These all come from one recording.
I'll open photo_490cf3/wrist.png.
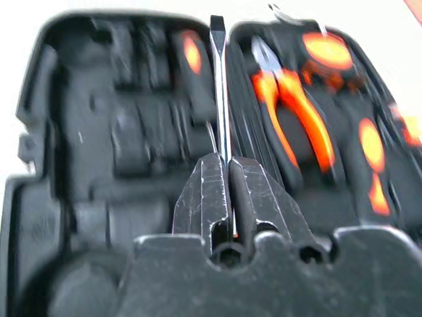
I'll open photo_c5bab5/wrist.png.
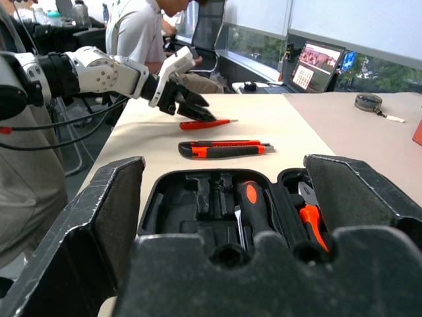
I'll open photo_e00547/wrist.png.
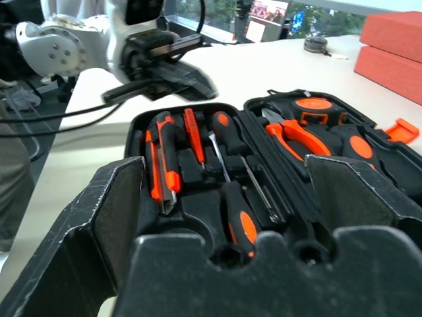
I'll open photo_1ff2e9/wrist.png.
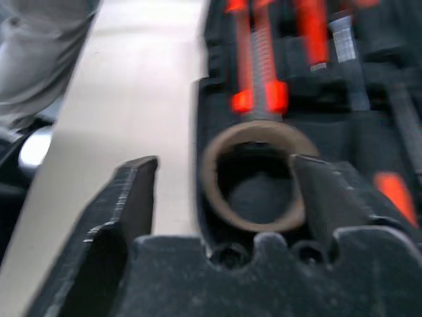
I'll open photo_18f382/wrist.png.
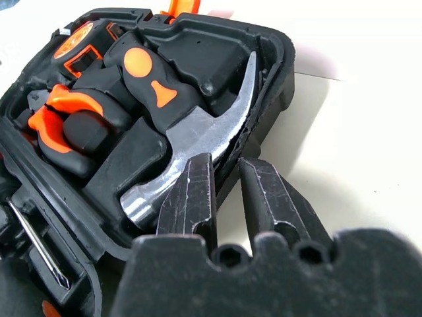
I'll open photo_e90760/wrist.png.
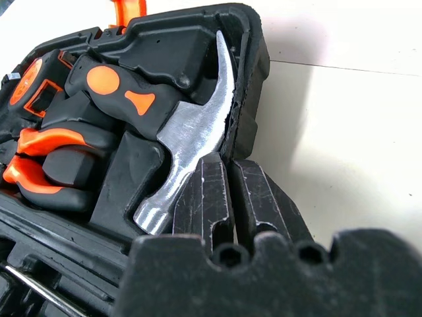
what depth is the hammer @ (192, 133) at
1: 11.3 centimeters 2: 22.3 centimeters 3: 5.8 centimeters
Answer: 1
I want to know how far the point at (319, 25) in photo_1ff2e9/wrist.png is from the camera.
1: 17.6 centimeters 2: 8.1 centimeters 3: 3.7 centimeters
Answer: 1
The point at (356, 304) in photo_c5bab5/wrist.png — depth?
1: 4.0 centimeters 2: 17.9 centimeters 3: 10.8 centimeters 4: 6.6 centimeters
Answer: 1
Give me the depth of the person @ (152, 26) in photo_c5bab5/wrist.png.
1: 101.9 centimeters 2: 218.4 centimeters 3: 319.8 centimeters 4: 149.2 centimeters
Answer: 1
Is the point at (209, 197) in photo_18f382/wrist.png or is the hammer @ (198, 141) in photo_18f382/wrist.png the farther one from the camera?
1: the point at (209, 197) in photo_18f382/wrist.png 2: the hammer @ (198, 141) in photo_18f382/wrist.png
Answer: 2
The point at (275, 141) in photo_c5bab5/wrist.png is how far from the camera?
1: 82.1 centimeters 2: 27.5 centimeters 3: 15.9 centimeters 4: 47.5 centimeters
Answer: 4
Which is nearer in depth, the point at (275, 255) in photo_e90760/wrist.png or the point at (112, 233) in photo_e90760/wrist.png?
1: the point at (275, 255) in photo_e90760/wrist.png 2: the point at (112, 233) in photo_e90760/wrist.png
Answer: 1
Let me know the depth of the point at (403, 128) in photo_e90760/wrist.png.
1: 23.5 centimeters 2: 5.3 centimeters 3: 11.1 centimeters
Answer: 3
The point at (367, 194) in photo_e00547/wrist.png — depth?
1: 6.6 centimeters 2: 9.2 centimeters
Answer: 1
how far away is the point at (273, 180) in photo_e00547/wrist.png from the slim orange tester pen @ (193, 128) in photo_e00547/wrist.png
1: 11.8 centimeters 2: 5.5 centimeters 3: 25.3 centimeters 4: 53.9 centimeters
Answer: 1
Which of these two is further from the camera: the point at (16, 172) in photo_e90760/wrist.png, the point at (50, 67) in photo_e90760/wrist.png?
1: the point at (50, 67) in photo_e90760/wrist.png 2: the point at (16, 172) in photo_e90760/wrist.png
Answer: 1
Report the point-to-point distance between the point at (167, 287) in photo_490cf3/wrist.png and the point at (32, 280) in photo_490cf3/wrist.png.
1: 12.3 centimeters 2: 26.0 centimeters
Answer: 1
